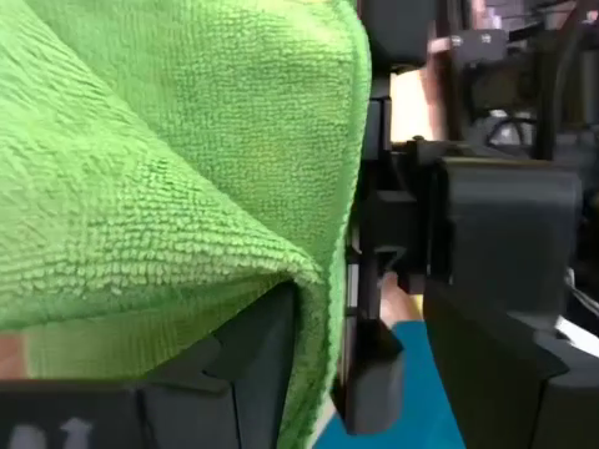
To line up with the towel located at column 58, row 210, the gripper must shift left.
